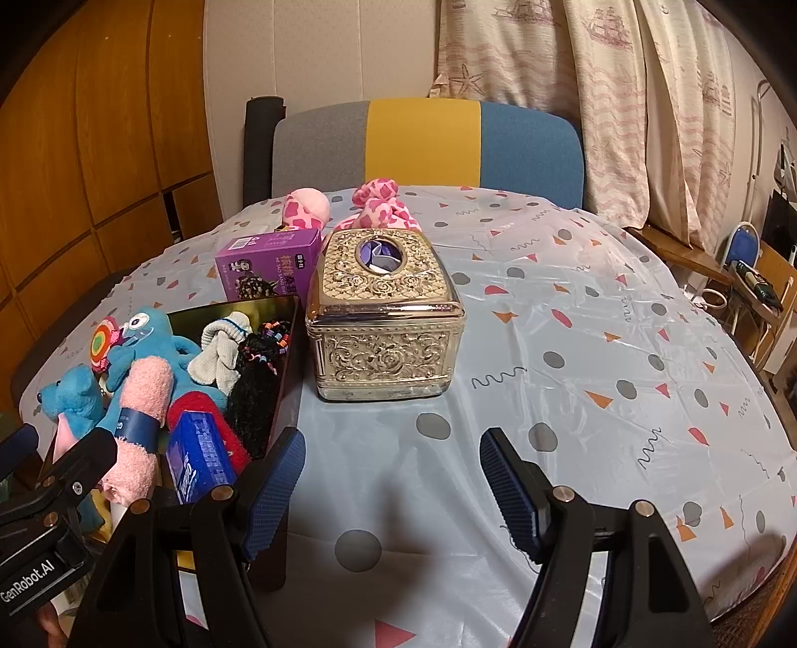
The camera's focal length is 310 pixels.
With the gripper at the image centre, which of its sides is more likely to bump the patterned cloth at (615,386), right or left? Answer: Right.
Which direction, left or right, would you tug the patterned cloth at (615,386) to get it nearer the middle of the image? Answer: Left.
